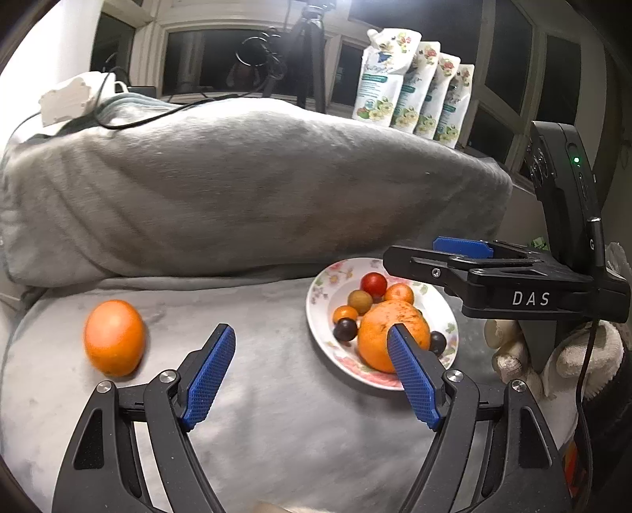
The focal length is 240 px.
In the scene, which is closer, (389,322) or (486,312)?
(486,312)

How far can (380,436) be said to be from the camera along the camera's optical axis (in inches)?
6.55

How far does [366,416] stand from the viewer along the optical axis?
7.14 inches

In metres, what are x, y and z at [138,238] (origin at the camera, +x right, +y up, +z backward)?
(-0.182, 0.026, -0.208)

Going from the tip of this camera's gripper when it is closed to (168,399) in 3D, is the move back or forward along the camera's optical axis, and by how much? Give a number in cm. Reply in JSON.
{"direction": "back", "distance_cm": 7.0}

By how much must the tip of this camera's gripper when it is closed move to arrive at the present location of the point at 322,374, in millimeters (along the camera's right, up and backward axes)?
(10, -71, -82)

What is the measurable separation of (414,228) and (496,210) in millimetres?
215

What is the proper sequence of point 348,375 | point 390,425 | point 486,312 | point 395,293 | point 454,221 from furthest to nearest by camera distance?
point 454,221 → point 395,293 → point 348,375 → point 390,425 → point 486,312

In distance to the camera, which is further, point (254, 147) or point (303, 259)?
point (303, 259)

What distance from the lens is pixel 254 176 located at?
204 millimetres

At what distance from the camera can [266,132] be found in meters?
0.19

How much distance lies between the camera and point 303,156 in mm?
207

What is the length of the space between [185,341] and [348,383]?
0.17m

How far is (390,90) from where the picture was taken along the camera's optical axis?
34.3 centimetres

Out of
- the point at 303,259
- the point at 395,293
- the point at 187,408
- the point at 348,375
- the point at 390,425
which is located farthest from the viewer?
the point at 303,259

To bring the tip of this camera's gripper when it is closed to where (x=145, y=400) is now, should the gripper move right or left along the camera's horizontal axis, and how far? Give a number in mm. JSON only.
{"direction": "left", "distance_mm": 55}

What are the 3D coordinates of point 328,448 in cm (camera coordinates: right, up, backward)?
(1.4, -15.2, -15.6)

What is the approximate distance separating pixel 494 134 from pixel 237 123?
176.3cm

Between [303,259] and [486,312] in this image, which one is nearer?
[486,312]

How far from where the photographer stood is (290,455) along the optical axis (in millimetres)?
147

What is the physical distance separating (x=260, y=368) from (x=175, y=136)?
22.1 centimetres

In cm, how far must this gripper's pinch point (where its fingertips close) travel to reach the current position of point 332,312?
13.2

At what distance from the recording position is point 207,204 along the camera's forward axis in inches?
8.14

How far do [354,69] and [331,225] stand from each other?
3.104ft

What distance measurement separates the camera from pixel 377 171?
0.24 m

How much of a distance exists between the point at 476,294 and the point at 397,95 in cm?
42.3

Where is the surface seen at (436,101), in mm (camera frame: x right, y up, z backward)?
(259, 335, -372)
